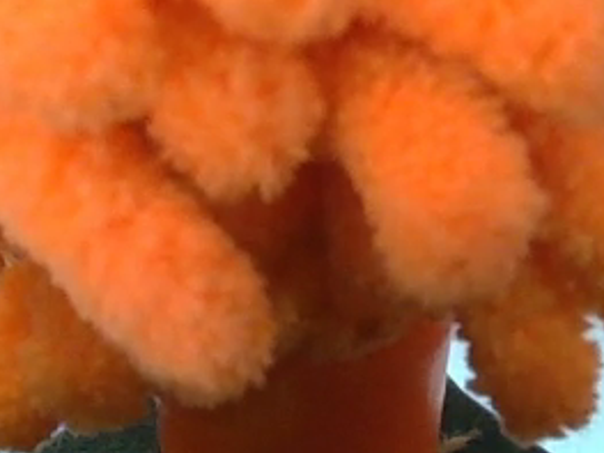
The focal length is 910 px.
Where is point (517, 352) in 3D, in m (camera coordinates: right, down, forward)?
(0.016, 0.010, 0.069)

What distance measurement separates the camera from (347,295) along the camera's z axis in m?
0.065

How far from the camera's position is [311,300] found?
0.217 ft

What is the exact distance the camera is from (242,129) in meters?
0.055

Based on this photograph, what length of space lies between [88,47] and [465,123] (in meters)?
0.023

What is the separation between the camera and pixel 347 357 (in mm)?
71

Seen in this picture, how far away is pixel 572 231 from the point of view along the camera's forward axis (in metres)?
0.063

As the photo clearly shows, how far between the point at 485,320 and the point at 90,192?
0.031 m

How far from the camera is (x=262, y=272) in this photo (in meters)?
0.063

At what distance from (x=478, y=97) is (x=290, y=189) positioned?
0.014m

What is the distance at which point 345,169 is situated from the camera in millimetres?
60

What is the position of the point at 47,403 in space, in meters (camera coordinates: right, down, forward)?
(-0.018, 0.013, 0.065)

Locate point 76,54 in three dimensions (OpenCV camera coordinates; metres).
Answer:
(-0.013, -0.010, 0.051)

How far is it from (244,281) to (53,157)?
14 millimetres

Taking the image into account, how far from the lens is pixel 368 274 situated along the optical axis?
2.48 inches

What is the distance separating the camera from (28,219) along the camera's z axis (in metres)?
0.056

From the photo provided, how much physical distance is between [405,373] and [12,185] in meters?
0.036

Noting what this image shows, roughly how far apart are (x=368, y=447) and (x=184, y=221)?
3.1 centimetres
